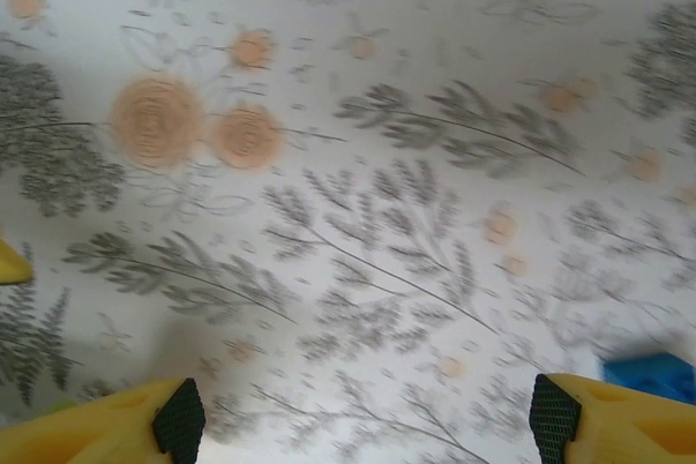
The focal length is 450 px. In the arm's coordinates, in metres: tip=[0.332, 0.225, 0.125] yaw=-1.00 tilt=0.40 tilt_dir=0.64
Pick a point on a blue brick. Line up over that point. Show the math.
Blue brick: pixel (663, 375)
Where the gripper would land: (372, 295)
Gap right in the image ≈ 0.122 m
Gap up in the image ≈ -0.033 m
Image right, in the arm's axes = (cos(yaw), sin(yaw)) = (cos(-1.00), sin(-1.00)) = (0.540, -0.841)
Image up, in the arm's axes = (-sin(yaw), cos(yaw)) = (0.841, 0.540)
Move = gap right × image right + gap up × image up = 0.122 × (0.540, -0.841) + (-0.033) × (0.841, 0.540) = (0.038, -0.120) m
Target = tip + move = (0.332, 0.225) + (0.038, -0.120) = (0.370, 0.105) m
Distance to move = √(0.038² + (-0.120)²) = 0.126 m
Already lined up (within 0.02 m)? 0.126 ≥ 0.02, so no
